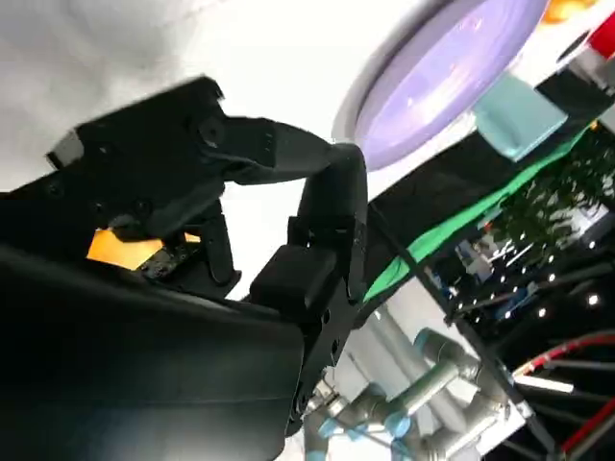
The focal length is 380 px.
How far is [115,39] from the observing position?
0.457 feet

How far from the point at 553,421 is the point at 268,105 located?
478.8 cm

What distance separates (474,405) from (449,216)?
3.328ft

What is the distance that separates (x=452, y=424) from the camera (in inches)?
59.76

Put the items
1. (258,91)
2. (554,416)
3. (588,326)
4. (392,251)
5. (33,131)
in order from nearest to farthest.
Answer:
(33,131) → (258,91) → (392,251) → (554,416) → (588,326)

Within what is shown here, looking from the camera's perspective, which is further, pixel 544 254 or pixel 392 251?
pixel 544 254

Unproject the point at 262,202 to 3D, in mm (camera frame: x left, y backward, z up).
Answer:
(41, -340, 29)

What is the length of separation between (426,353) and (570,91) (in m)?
1.004

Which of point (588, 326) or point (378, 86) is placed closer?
point (378, 86)

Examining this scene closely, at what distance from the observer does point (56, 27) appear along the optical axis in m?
0.124

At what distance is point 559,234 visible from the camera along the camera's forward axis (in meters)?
4.206

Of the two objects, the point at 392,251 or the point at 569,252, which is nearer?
the point at 392,251

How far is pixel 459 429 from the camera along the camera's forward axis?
4.954ft

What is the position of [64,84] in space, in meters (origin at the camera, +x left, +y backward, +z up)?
(0.092, -0.141, 0.057)

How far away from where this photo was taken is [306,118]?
0.871 ft

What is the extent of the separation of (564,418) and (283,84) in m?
4.708

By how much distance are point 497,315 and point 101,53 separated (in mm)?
5703

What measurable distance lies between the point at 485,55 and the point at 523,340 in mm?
5596

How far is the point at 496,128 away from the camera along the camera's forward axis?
0.474m

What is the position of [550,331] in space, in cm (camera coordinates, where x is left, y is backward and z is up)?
(-313.4, -482.9, -127.1)

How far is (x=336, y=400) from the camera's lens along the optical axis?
49.14 inches

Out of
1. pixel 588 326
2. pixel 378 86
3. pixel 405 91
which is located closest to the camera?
pixel 378 86

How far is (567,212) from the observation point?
415.6 cm
